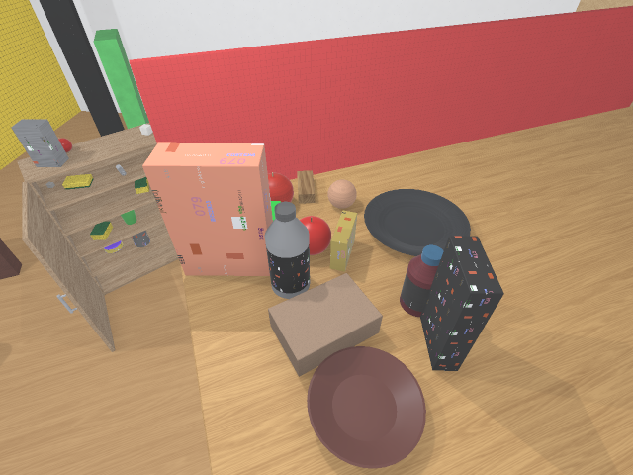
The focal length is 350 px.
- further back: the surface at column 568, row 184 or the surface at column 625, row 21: The surface at column 625, row 21
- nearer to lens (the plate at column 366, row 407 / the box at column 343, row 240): The plate
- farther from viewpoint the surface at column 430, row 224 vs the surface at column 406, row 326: The surface at column 430, row 224
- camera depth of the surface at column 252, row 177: 18.9 in
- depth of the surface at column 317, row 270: 25.0 in
